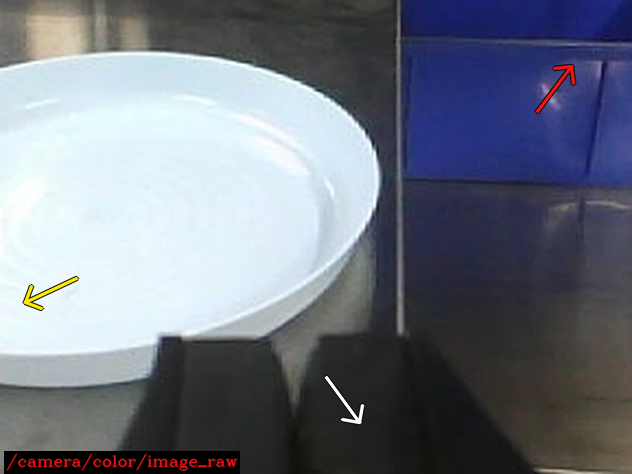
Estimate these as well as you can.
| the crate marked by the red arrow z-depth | 109.0 centimeters |
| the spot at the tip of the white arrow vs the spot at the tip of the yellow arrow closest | the spot at the tip of the white arrow |
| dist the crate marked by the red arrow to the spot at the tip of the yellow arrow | 86.0 centimeters |
